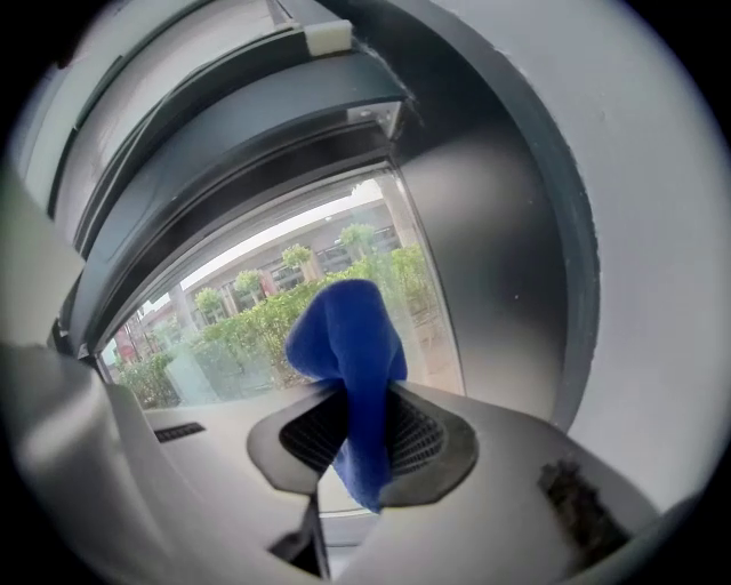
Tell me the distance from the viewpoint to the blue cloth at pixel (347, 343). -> about 92 mm
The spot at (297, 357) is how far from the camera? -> about 106 mm
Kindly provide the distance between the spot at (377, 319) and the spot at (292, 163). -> about 130 mm
